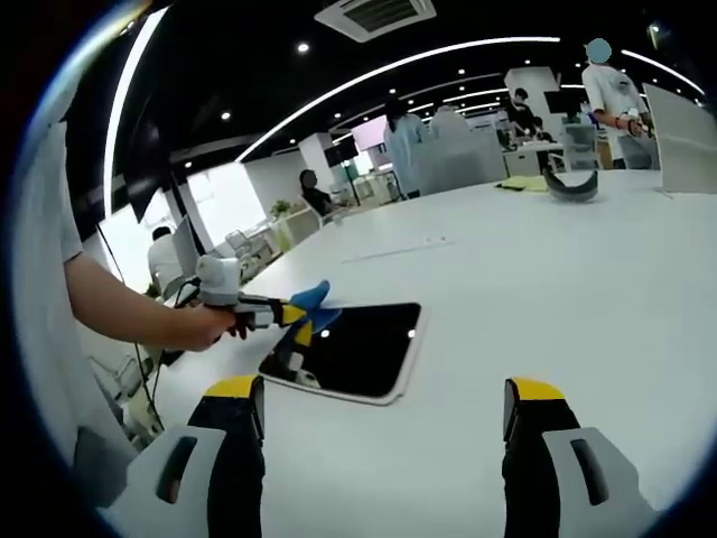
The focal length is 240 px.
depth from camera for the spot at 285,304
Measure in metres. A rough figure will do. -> 0.40 metres
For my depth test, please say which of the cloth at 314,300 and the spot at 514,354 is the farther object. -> the cloth at 314,300
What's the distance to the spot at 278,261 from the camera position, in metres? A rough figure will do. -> 0.93 metres
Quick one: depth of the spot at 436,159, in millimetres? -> 1045 millimetres
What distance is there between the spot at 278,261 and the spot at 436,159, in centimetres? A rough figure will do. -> 89 centimetres
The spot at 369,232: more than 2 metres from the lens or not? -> no
